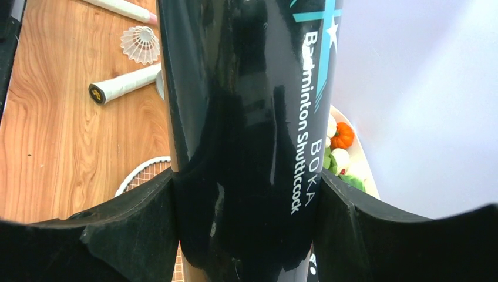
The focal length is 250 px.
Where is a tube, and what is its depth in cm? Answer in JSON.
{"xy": [248, 49], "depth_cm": 6.9}
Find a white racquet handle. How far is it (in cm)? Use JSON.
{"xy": [106, 90], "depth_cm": 34.1}
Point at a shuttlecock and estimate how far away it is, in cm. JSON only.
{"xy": [139, 39], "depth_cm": 43.3}
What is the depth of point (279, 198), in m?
0.091
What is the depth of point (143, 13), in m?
0.477
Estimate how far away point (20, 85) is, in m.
0.299
